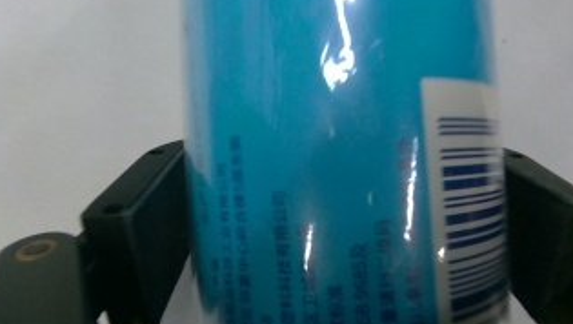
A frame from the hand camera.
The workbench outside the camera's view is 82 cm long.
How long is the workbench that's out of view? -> 82 cm
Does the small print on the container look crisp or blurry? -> Rather blurry
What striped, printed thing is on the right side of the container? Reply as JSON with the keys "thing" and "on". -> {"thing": "barcode", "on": "container"}
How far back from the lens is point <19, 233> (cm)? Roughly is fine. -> 11 centimetres.
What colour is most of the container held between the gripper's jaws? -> Most of the container is blue.
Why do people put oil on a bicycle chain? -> Oil reduces friction and wear and helps keep the chain from rusting.
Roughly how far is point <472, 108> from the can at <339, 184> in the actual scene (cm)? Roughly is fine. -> 3 centimetres.
